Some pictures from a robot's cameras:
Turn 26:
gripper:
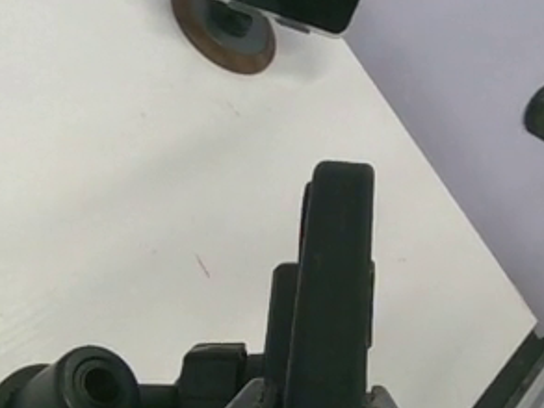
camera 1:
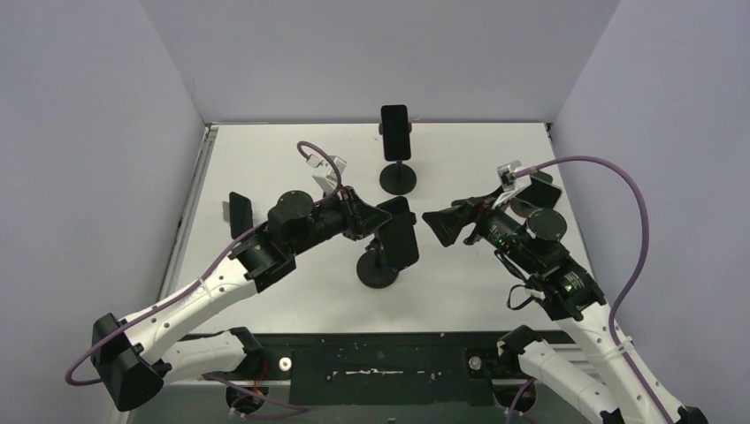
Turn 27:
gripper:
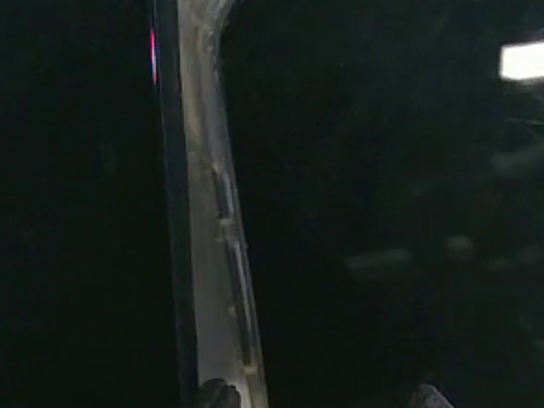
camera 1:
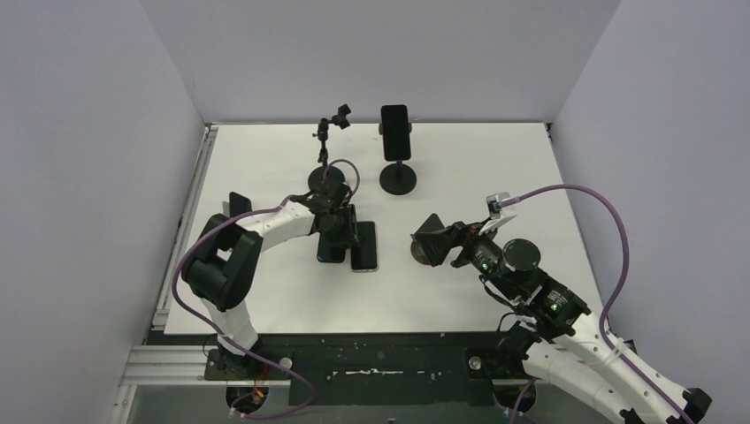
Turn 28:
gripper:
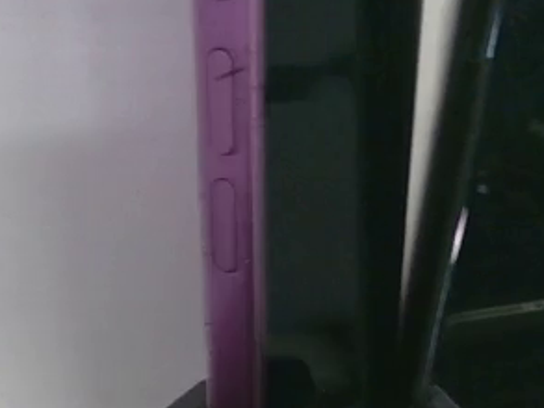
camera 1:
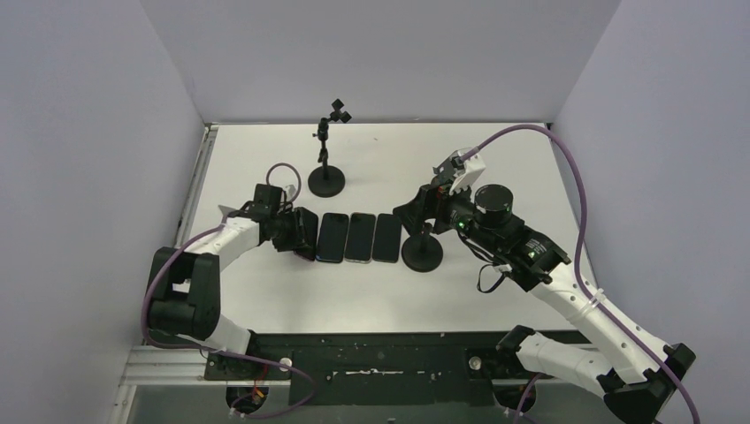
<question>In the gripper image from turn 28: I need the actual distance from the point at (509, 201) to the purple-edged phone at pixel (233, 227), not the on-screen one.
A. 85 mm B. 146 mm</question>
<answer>A</answer>
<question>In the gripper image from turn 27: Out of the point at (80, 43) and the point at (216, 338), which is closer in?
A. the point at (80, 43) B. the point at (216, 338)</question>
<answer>A</answer>
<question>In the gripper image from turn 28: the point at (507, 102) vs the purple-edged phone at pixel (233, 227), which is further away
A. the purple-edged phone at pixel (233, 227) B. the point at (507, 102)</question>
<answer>B</answer>
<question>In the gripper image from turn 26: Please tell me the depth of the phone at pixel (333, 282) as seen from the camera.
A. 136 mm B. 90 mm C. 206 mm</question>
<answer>A</answer>
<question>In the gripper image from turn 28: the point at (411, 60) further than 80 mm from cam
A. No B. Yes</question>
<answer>B</answer>
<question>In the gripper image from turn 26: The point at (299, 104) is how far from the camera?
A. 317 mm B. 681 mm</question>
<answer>B</answer>
